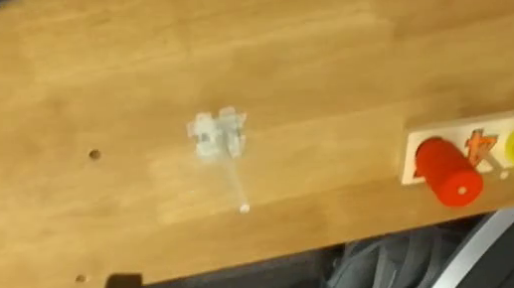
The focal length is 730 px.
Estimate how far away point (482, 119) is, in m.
0.611
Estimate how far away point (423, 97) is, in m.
0.594
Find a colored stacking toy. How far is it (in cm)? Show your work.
Location: (456, 183)
Edges: (423, 143), (471, 202)
Apparent size = sqrt((471 - 423)^2 + (202 - 143)^2) = 76 px
Actual size ≈ 6.3 cm
Depth = focal length * actual size / apparent size = 730 * 6.3 / 76 = 60.5 cm
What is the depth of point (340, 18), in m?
0.537
